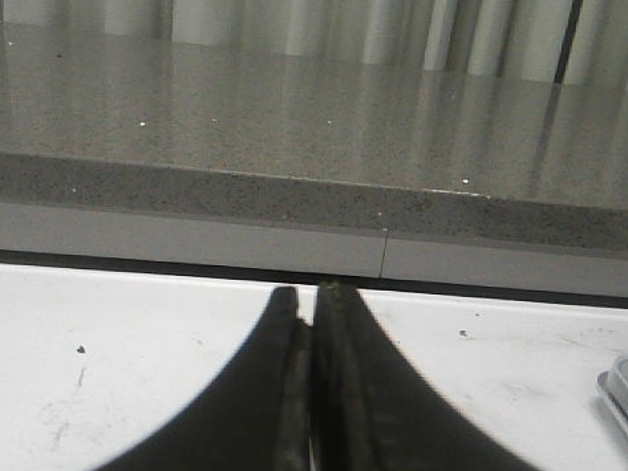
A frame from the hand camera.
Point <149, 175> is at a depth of 51.3 centimetres.
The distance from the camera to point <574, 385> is 47.2 centimetres.
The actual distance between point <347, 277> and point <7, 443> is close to 29.5 centimetres.
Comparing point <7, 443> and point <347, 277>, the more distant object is point <347, 277>.
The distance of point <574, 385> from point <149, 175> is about 35.2 centimetres.
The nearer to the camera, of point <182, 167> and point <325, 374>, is point <325, 374>.
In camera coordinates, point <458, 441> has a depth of 7.3 centimetres.
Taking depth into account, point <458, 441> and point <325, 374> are 3.2 centimetres apart.
